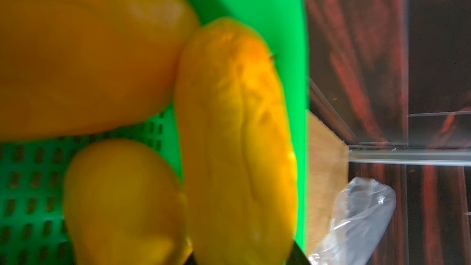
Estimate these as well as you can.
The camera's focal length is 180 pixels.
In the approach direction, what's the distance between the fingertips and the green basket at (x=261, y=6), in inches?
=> 2.1 inches from the fingertips.
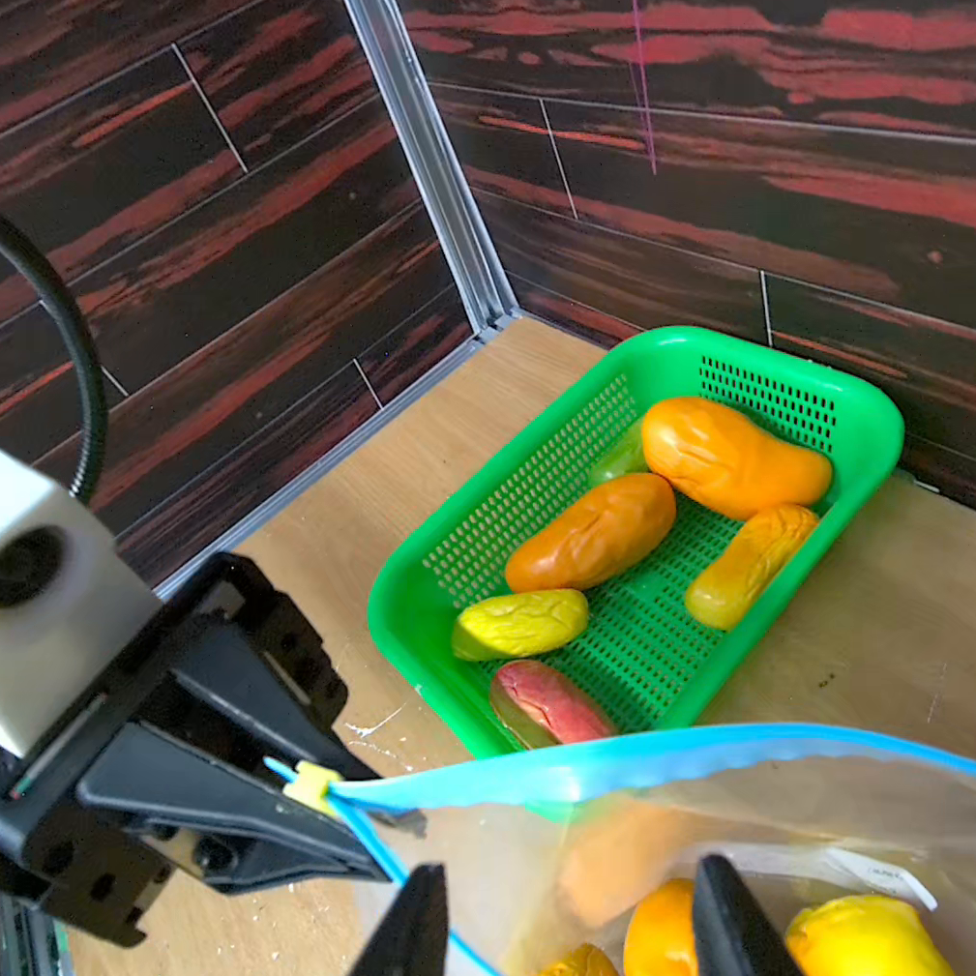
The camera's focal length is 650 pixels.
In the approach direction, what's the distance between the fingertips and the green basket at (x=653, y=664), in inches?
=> 13.2 inches from the fingertips.
